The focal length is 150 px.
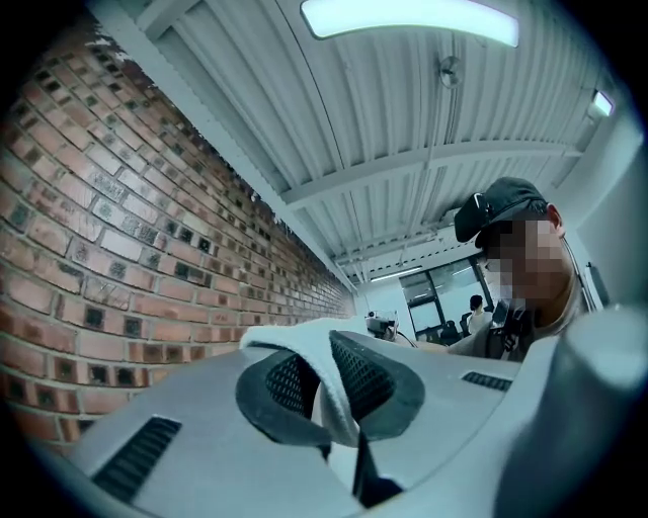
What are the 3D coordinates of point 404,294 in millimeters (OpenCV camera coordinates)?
(2237, 1021, 3838)

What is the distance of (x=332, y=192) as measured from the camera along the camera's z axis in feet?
4.359

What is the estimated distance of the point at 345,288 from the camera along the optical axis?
3.320 metres

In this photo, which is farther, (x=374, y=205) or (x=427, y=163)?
(x=374, y=205)

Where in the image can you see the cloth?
(305, 350)

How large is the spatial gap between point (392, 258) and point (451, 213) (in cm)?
183.1

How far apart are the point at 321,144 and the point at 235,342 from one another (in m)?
1.417

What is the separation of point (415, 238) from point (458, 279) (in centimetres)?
309.4

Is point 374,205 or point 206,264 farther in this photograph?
point 374,205

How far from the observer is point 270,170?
48.25 inches

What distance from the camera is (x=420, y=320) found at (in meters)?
3.582

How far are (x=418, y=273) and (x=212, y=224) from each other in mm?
4754

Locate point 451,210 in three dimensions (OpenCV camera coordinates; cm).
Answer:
(186.0, -68.2, 178.6)

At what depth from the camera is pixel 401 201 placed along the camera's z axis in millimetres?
1802

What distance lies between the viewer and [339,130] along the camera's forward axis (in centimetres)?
98.0

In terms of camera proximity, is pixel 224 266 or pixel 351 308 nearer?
pixel 224 266

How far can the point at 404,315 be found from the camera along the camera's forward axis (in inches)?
140.00

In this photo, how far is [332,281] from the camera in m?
2.285
